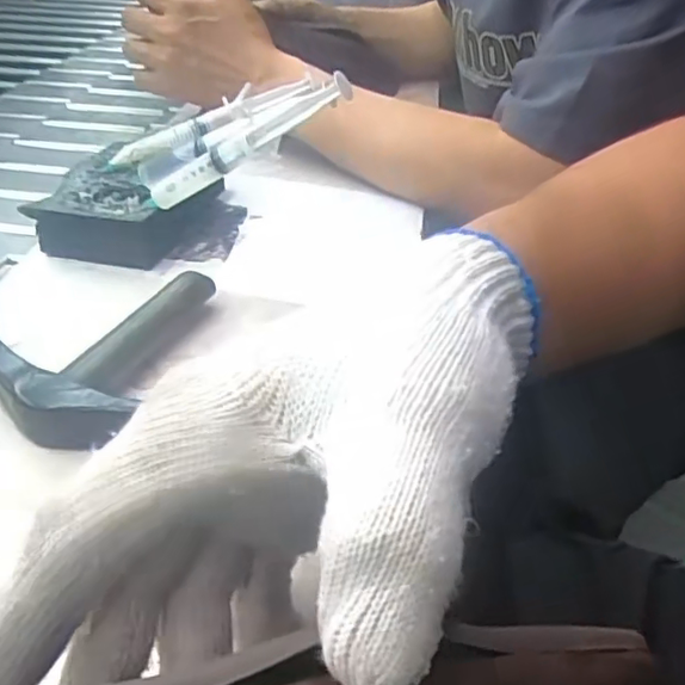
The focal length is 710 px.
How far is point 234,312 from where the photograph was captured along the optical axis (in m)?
0.41

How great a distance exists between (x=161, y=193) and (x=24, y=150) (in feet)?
1.38

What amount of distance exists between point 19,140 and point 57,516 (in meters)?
0.73

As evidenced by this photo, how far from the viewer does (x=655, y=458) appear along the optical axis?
707 millimetres

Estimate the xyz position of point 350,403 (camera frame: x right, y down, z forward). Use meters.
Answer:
(0.002, 0.014, 0.163)

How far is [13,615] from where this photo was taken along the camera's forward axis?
0.576ft

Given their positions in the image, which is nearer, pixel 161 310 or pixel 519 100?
pixel 161 310

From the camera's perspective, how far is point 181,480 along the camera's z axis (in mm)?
173

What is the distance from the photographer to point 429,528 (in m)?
0.14

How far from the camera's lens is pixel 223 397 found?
0.17 meters

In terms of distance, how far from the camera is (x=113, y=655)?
19.9 cm

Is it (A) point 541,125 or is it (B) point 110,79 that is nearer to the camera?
(A) point 541,125

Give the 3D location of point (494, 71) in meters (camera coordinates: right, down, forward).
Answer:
(0.136, -0.243, 0.633)

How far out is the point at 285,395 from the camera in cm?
17.2

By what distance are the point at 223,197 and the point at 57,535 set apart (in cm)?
38.7

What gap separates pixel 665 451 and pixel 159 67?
1.966 feet

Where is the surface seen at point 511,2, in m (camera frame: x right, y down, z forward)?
(0.139, -0.280, 0.582)

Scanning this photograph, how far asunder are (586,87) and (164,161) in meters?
0.28

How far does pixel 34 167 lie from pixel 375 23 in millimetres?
391

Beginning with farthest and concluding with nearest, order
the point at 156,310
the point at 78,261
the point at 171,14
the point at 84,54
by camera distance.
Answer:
1. the point at 84,54
2. the point at 171,14
3. the point at 78,261
4. the point at 156,310

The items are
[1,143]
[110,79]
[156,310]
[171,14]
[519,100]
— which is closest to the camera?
[156,310]

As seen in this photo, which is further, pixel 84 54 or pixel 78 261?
pixel 84 54

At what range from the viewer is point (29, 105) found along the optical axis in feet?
2.92
